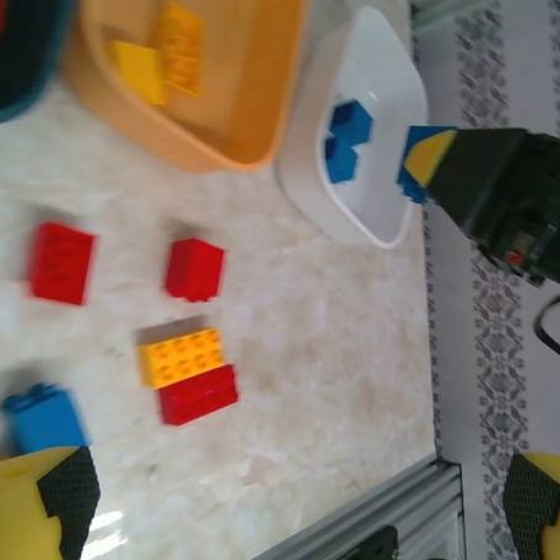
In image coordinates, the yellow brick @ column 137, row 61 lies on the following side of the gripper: left.
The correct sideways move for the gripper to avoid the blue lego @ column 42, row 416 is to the right.
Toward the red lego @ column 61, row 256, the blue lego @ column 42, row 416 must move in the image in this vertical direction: up.
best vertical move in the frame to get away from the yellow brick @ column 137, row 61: down
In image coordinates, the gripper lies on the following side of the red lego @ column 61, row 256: right.
